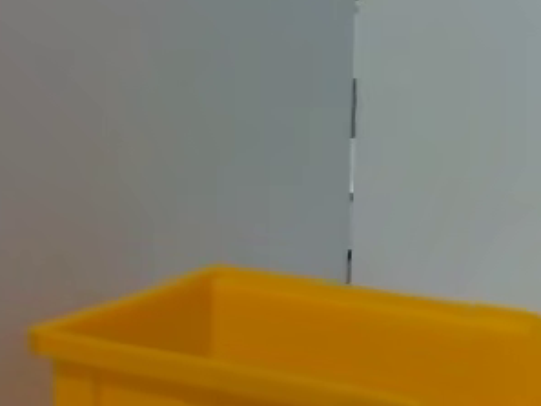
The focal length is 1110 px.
1. how far away is the spot at pixel (356, 152) from the camera in this shot
0.817 m.
2. What's the distance to the spot at pixel (521, 283) from the camera position?
0.789 m.
3. Tell me the distance from the viewpoint to the spot at pixel (520, 295).
0.791 m.
4. Taking depth into account, what's the distance between the spot at pixel (81, 135) and the spot at pixel (521, 206)?
0.352 m.
5. Which has the larger distance to the camera, the spot at pixel (521, 206) or the spot at pixel (81, 135)?
The spot at pixel (521, 206).
6. Which is farther out, the spot at pixel (37, 31) or the spot at pixel (234, 192)?
The spot at pixel (234, 192).
7. Please determine how far apart the spot at pixel (356, 152) and the spot at pixel (37, 31) are.
0.339 m.
